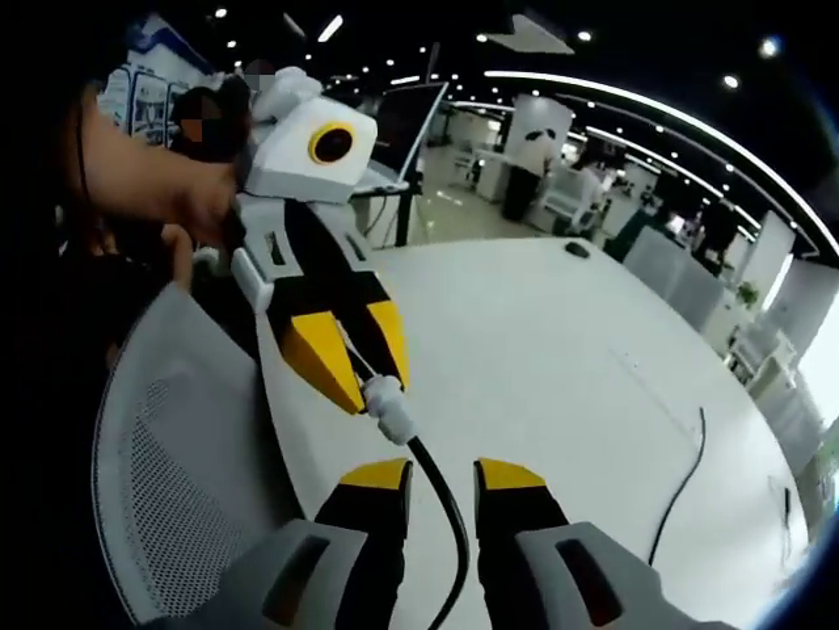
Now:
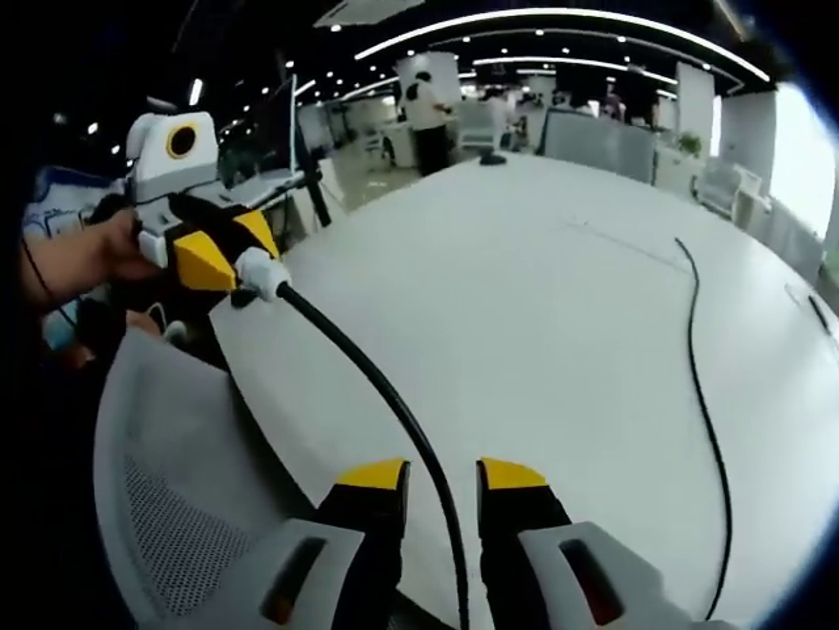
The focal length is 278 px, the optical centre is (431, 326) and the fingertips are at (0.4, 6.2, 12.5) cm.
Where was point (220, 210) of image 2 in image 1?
[352, 275]
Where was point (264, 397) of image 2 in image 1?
[287, 413]
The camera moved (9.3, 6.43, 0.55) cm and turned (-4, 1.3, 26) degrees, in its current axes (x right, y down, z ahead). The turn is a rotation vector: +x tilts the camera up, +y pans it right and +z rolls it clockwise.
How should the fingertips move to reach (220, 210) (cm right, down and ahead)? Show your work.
Match in image 1: (352, 275)
Lens distortion: too large to triangulate
Depth by eye ≈ 13.8 cm
Right of the camera ≈ -14.6 cm
Down from the camera ≈ -8.0 cm
Offset = (right, down, depth) - fingertips = (-14.6, -8.0, 13.8) - (0.4, 6.2, 12.5) = (-15.0, -14.2, 1.3) cm
Between the fingers? no
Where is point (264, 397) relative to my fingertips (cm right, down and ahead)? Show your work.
Match in image 1: (287, 413)
Lens distortion: too large to triangulate
Depth by eye ≈ 27.5 cm
Right of the camera ≈ -19.6 cm
Down from the camera ≈ 8.3 cm
Offset = (right, down, depth) - fingertips = (-19.6, 8.3, 27.5) - (0.4, 6.2, 12.5) = (-20.0, 2.1, 15.0) cm
Between the fingers? no
